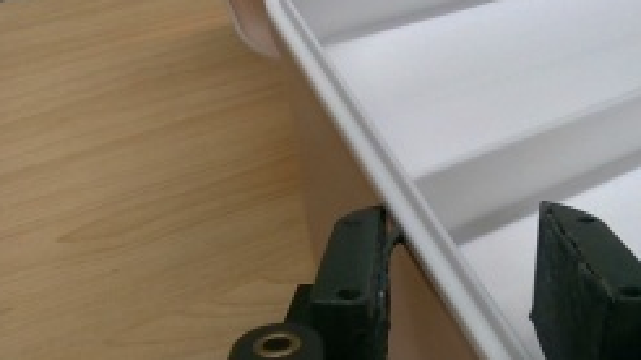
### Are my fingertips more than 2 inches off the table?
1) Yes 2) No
1

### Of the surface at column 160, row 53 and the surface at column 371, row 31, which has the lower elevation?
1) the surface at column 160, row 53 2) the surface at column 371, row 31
1

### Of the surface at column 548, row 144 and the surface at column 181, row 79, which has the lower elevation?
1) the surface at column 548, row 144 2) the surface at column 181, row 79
2

